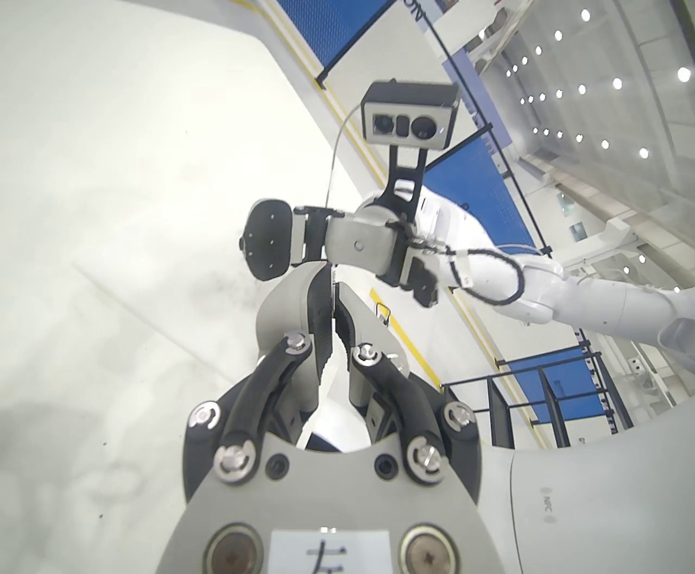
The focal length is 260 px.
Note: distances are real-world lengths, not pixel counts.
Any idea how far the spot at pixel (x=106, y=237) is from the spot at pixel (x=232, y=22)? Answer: 265.0 centimeters.
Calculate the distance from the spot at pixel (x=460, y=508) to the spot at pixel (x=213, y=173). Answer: 39.2 centimeters.
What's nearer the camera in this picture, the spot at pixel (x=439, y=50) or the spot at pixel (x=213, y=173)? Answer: The spot at pixel (x=213, y=173).
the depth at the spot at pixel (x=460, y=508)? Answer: 6.2 centimeters.
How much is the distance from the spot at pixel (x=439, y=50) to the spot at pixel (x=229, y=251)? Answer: 297.1 centimeters.
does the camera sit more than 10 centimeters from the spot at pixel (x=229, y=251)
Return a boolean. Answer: True
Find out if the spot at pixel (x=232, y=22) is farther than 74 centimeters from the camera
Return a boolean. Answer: True
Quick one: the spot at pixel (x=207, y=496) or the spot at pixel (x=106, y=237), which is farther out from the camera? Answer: The spot at pixel (x=106, y=237).
